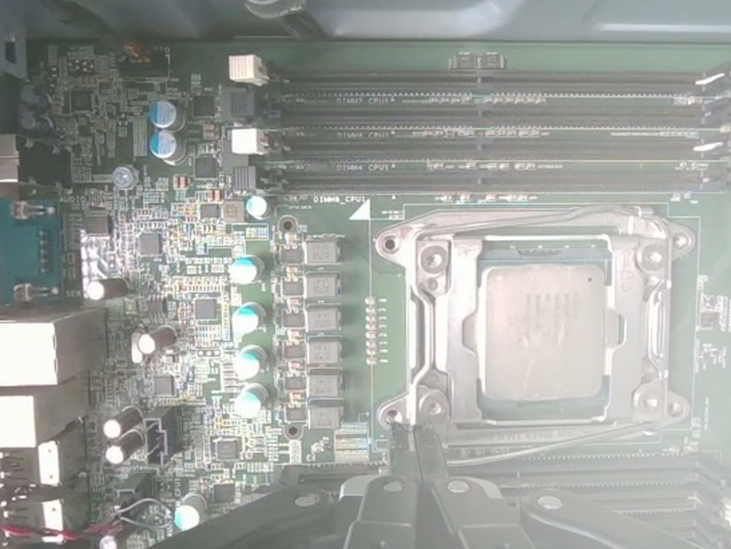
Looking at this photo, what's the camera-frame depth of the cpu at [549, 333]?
16.4 cm
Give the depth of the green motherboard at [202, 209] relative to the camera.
16.9 cm
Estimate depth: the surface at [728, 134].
15.7 cm
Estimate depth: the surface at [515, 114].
16.4 cm
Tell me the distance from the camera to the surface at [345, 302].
17.1 cm
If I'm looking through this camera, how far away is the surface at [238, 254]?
17.0 cm
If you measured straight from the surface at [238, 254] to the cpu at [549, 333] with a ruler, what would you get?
10.1 cm
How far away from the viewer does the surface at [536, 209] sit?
16.7 cm
